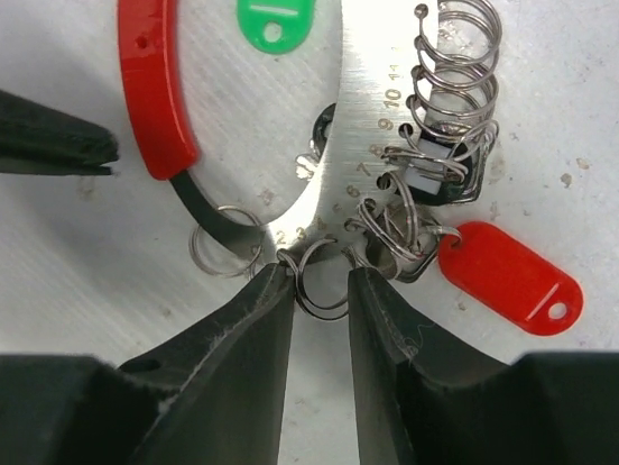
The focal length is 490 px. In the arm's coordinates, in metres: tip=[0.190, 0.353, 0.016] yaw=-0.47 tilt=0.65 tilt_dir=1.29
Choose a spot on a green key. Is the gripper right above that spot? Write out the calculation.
Green key: pixel (277, 10)
Where the gripper would land: (321, 265)
Error right in the image ~ -0.014 m
Error up in the image ~ 0.076 m
Image right, in the arm's axes = (cos(yaw), sin(yaw)) = (cos(-0.47), sin(-0.47)) = (0.892, -0.453)
Image up, in the arm's axes = (-sin(yaw), cos(yaw)) = (0.453, 0.892)
Move = error right * image right + error up * image up = -0.014 * (0.892, -0.453) + 0.076 * (0.453, 0.892) = (0.022, 0.074) m
New position = tip + move = (0.190, 0.353) + (0.022, 0.074) = (0.212, 0.427) m
Distance to move = sqrt(0.022**2 + 0.074**2) = 0.077 m
Lined up (within 0.02 m)? 0.077 >= 0.02, so no
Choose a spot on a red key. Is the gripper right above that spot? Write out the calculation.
Red key: pixel (491, 266)
Where the gripper would land: (321, 265)
Error right in the image ~ 0.052 m
Error up in the image ~ 0.002 m
Image right, in the arm's axes = (cos(yaw), sin(yaw)) = (cos(-0.47), sin(-0.47)) = (0.892, -0.453)
Image up, in the arm's axes = (-sin(yaw), cos(yaw)) = (0.453, 0.892)
Move = error right * image right + error up * image up = 0.052 * (0.892, -0.453) + 0.002 * (0.453, 0.892) = (0.047, -0.022) m
New position = tip + move = (0.190, 0.353) + (0.047, -0.022) = (0.237, 0.331) m
Distance to move = sqrt(0.047**2 + (-0.022)**2) = 0.052 m
Lined up (within 0.02 m)? 0.052 >= 0.02, so no
